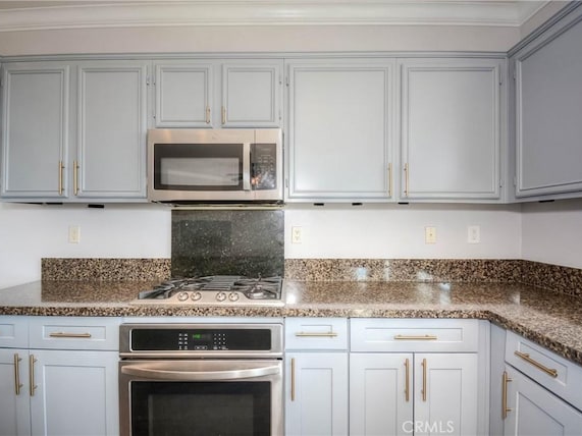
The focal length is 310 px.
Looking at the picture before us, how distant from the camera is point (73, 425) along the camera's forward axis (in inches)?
53.5

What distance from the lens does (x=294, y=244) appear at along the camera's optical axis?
1.95 m

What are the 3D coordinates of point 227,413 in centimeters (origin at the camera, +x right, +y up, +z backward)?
(-28, -85, -133)

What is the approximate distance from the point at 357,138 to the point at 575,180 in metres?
0.94

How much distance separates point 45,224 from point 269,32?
1933 millimetres

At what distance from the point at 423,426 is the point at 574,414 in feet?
1.94

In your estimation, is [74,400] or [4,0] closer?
[74,400]

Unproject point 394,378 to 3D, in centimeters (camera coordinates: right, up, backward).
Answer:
(46, -71, -135)

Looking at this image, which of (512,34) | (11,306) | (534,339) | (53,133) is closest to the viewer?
(534,339)

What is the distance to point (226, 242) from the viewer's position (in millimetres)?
1933

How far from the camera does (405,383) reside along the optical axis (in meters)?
1.35

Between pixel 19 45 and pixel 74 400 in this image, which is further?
pixel 19 45

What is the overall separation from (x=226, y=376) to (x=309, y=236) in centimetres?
95

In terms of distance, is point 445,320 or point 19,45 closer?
point 445,320

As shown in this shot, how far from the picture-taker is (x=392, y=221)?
196cm

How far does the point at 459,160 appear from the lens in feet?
5.50

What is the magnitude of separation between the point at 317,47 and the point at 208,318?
1.77 meters

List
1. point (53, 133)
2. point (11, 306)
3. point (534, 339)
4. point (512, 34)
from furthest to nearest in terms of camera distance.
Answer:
point (512, 34)
point (53, 133)
point (11, 306)
point (534, 339)

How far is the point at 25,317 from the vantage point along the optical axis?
1360mm

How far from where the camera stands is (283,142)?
1.66 metres

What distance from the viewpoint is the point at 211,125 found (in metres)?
1.66

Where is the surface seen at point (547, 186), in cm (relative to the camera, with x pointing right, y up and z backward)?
(119, 14, -144)

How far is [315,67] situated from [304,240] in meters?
1.01
